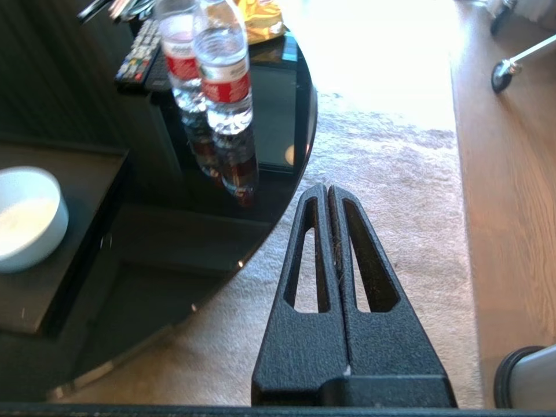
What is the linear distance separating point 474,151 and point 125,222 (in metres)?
1.01

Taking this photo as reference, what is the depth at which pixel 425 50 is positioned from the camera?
1.35 meters

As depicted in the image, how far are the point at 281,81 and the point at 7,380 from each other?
0.52 metres

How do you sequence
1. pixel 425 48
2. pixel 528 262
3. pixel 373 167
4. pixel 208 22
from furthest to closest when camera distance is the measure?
1. pixel 425 48
2. pixel 373 167
3. pixel 528 262
4. pixel 208 22

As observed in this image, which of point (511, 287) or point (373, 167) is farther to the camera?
point (373, 167)

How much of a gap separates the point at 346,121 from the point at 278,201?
2.533ft

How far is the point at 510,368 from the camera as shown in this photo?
0.74 meters

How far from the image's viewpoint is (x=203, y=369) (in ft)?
2.53

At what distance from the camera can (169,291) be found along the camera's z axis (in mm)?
406

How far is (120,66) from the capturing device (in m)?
0.64

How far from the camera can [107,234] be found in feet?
1.49

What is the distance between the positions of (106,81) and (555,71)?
57.59 inches

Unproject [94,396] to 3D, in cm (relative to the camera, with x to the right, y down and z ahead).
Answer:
(-36.5, 37.4, 75.8)

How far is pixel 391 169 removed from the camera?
1054 mm

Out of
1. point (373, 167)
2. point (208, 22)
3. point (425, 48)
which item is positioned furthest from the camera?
point (425, 48)

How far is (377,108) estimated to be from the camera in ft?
3.93

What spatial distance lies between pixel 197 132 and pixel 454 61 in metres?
1.17

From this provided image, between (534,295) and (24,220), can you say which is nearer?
(24,220)

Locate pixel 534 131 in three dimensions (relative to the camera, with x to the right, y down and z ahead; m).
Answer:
(0.808, -0.242, 1.125)

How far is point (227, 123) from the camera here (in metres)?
0.52

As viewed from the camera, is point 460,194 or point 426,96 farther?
point 426,96

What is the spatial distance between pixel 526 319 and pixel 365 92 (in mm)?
817

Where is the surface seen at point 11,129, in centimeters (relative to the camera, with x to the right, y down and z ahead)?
(-38.4, -11.4, 55.8)
